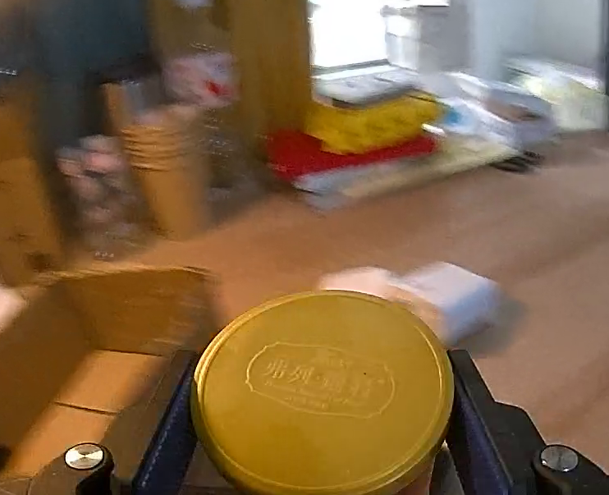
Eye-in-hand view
distance camera to the point at (394, 4) - 219.5 centimetres
the tin located at (324, 404) depth estimate - 10.1 centimetres
the point at (215, 197) or the white adapter located at (451, 293) farther away - the point at (215, 197)
farther target (the point at (3, 304), the point at (414, 352)) - the point at (3, 304)
the white adapter located at (451, 293) ↔ the tin located at (324, 404) distance - 21.7 centimetres
